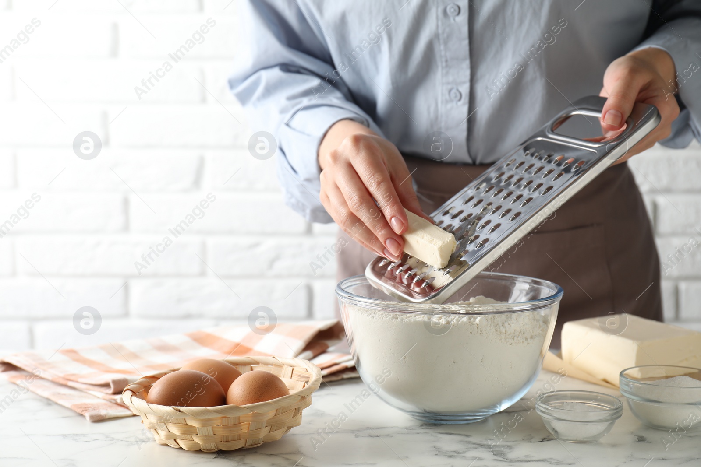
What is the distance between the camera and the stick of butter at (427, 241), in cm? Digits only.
72.6

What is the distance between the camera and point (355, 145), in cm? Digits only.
80.9

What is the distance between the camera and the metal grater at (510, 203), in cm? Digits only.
75.3

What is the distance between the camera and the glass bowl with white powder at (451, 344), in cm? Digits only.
70.6

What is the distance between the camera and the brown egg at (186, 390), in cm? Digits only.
69.8

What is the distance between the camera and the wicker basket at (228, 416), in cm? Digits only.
66.9

